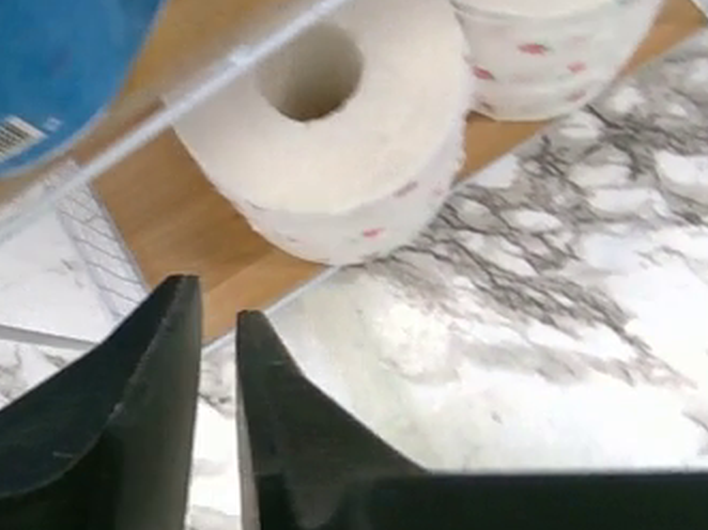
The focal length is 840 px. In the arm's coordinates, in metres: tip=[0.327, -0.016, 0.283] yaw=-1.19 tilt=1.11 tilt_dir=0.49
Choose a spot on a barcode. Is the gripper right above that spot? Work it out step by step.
Barcode: at (16, 135)
Spot straight below the gripper: (339, 385)
Error right in the image ≈ -0.035 m
Error up in the image ≈ 0.039 m
Image right, in the arm's axes = (cos(yaw), sin(yaw)) = (cos(-1.19), sin(-1.19)) = (0.372, -0.928)
Image up, in the arm's axes = (-sin(yaw), cos(yaw)) = (0.928, 0.372)
Move = error right × image right + error up × image up = -0.035 × (0.372, -0.928) + 0.039 × (0.928, 0.372) = (0.023, 0.047) m
New position = tip + move = (0.327, -0.016) + (0.023, 0.047) = (0.350, 0.031) m
Distance to move = √(0.023² + 0.047²) = 0.052 m
Lined up (within 0.02 m)? 0.052 ≥ 0.02, so no
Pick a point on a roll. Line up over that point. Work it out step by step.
Roll: at (334, 146)
Spot straight below the gripper: (339, 385)
Error right in the image ≈ 0.014 m
Error up in the image ≈ 0.077 m
Image right, in the arm's axes = (cos(yaw), sin(yaw)) = (cos(-1.19), sin(-1.19)) = (0.372, -0.928)
Image up, in the arm's axes = (-sin(yaw), cos(yaw)) = (0.928, 0.372)
Move = error right × image right + error up × image up = 0.014 × (0.372, -0.928) + 0.077 × (0.928, 0.372) = (0.077, 0.016) m
New position = tip + move = (0.327, -0.016) + (0.077, 0.016) = (0.404, 0.000) m
Distance to move = √(0.077² + 0.016²) = 0.079 m
Lined up before the move (within 0.02 m)? 0.079 ≥ 0.02, so no
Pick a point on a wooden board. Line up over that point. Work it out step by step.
Wooden board: at (180, 227)
Spot straight below the gripper: (339, 385)
Error right in the image ≈ -0.076 m
Error up in the image ≈ 0.079 m
Image right, in the arm's axes = (cos(yaw), sin(yaw)) = (cos(-1.19), sin(-1.19)) = (0.372, -0.928)
Image up, in the arm's axes = (-sin(yaw), cos(yaw)) = (0.928, 0.372)
Move = error right × image right + error up × image up = -0.076 × (0.372, -0.928) + 0.079 × (0.928, 0.372) = (0.045, 0.100) m
New position = tip + move = (0.327, -0.016) + (0.045, 0.100) = (0.372, 0.084) m
Distance to move = √(0.045² + 0.100²) = 0.110 m
Lined up before the move (within 0.02 m)? 0.110 ≥ 0.02, so no
